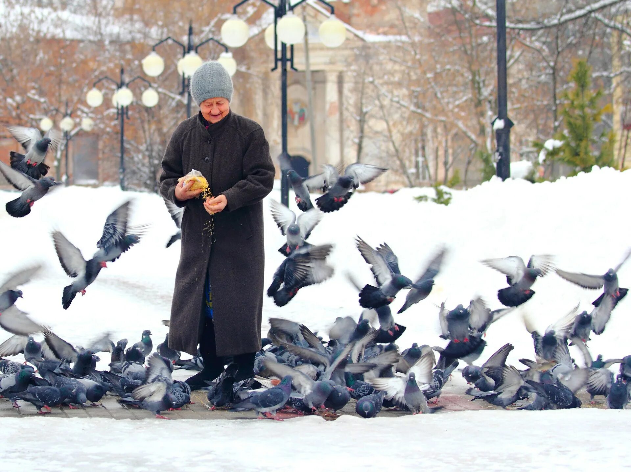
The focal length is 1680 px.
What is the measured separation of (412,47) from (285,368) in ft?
200

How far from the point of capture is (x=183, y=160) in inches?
388

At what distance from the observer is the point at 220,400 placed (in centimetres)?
927

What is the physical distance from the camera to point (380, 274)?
11648 millimetres

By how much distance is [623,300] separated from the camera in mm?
14750

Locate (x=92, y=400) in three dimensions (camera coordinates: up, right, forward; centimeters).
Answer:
(-91, -123, 922)

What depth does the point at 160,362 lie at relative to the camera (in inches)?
377

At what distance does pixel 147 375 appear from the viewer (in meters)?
9.45

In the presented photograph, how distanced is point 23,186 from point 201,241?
10.6 ft

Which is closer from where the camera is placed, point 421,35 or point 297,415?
point 297,415

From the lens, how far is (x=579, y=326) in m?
11.4

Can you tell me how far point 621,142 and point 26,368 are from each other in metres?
56.5

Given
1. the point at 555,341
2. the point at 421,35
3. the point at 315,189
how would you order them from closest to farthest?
the point at 555,341, the point at 315,189, the point at 421,35

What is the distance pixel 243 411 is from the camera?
364 inches

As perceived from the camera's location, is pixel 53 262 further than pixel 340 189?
Yes

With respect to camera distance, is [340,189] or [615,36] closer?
[340,189]

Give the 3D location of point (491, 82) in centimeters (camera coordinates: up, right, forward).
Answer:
(597, 684, 6512)

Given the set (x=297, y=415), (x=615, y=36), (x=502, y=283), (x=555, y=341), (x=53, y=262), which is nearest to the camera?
(x=297, y=415)

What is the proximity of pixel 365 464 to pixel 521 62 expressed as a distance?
70417 millimetres

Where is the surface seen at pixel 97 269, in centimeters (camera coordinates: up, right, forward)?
(-22, -143, 1099)

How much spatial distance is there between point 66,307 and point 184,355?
89.9 inches

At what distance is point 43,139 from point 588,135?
14.9 meters

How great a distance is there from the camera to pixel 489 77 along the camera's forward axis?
65.0 m
